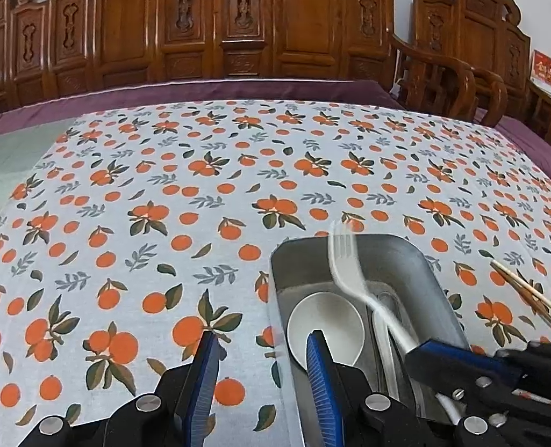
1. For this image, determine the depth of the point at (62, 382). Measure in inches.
approx. 7.5in
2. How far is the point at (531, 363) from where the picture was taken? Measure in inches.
approx. 4.7in
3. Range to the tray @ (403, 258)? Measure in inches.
approx. 10.2in
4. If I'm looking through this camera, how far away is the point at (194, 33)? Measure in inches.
approx. 43.1in
